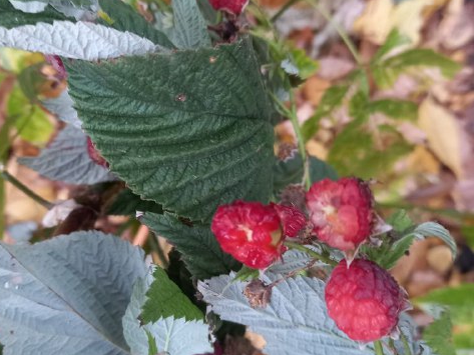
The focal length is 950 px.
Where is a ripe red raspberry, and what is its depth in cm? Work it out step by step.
Position in the image: (364, 300)
Opposite edges: (339, 263), (387, 334)
Span in pixels = sqrt((387 - 339)**2 + (334 - 263)**2) = 86 px
Physical span ~ 1.9 cm
Depth = focal length * physical span / span in pixels = 950 * 1.9 / 86 = 21.0 cm
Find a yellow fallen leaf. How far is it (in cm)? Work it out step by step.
Position in the image: (442, 134)
Opposite edges: (425, 98), (462, 175)
Span in pixels = sqrt((462 - 425)**2 + (175 - 98)**2) = 85 px
Physical span ~ 4.6 cm
Depth = focal length * physical span / span in pixels = 950 * 4.6 / 85 = 51.4 cm
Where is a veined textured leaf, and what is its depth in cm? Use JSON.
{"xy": [15, 2], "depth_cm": 23.4}
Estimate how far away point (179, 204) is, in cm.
24.0
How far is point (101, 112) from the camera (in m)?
0.23
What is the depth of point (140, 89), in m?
0.23
